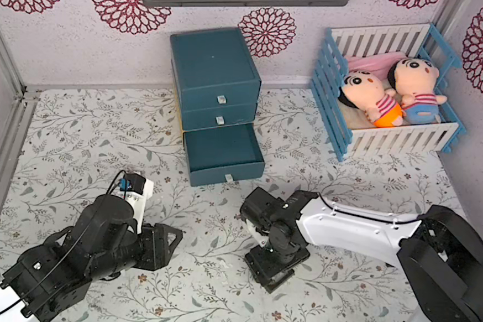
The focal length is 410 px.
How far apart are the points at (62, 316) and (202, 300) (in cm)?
28.5
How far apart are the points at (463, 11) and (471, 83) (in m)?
0.184
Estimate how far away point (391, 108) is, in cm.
104.3
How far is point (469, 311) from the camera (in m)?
0.451
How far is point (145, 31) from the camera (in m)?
1.141
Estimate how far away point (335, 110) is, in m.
1.092
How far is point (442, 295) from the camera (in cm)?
46.3
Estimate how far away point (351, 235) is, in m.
0.565
